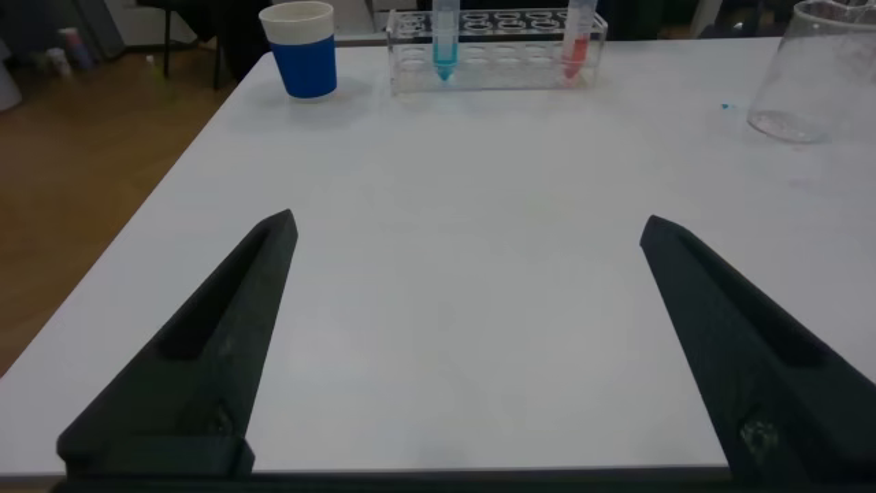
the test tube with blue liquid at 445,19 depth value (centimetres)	46.4
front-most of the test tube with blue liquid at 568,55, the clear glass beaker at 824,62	clear glass beaker
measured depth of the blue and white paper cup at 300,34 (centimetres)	44.3
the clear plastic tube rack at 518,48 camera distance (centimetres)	49.4
